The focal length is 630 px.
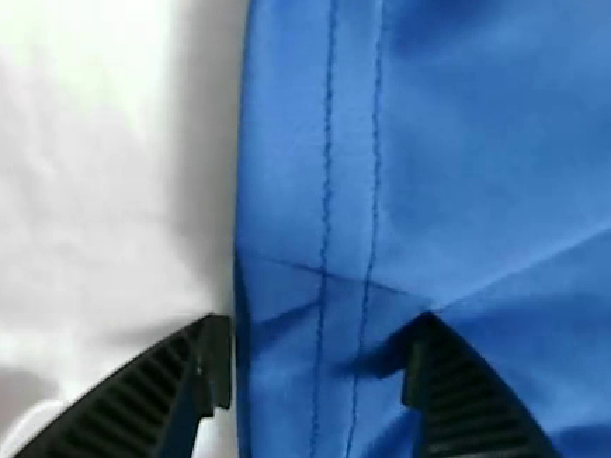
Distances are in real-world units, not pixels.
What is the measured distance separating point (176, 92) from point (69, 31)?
0.017 metres

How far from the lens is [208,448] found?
0.423 ft

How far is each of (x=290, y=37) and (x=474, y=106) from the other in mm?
31

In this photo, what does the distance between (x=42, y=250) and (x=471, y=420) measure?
7.3cm

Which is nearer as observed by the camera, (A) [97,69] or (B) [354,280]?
(A) [97,69]

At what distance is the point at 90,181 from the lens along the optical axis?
0.098m

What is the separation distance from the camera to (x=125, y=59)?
9.0 cm

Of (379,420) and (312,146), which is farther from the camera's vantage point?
(379,420)

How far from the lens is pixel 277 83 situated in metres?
0.093

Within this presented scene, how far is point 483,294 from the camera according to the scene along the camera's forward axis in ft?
0.402

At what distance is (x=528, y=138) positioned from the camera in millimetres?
103

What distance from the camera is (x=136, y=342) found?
0.114 metres

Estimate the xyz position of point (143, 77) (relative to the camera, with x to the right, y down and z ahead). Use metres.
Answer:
(-0.023, -0.022, 0.091)

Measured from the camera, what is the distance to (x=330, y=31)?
91 millimetres

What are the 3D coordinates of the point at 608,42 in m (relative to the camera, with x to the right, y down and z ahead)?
(0.044, -0.027, 0.096)

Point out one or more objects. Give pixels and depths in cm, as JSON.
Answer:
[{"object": "blue shirt", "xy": [485, 162], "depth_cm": 10.4}]

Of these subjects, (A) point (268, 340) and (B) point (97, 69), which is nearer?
(B) point (97, 69)

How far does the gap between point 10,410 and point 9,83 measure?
0.065 meters
